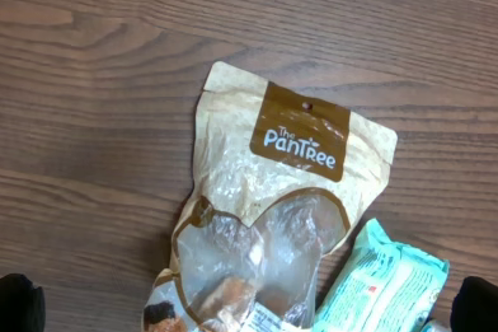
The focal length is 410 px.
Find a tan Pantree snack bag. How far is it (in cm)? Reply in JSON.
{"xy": [294, 157], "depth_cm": 28.5}
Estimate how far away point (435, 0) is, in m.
0.329
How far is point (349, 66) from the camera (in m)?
0.323
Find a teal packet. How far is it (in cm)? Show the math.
Pixel: (390, 281)
Edges: (331, 288), (412, 331)
Size in the image = sqrt((412 - 331)^2 + (331 - 288)^2) = 92 px
Physical size: about 6.8 cm
Depth = focal length * physical size / size in the image = 410 * 6.8 / 92 = 30.3 cm
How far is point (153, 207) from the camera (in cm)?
31.1
